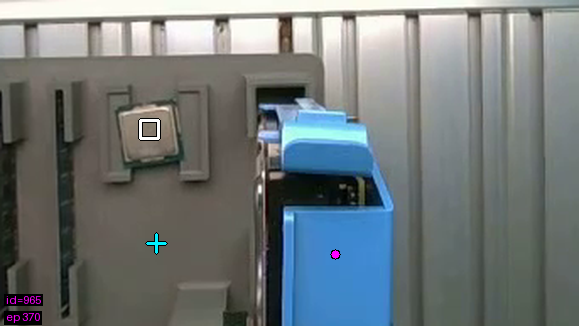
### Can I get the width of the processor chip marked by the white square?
Looks like 34 millimetres.

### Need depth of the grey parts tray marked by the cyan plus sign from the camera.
The camera is 412 millimetres from the grey parts tray marked by the cyan plus sign.

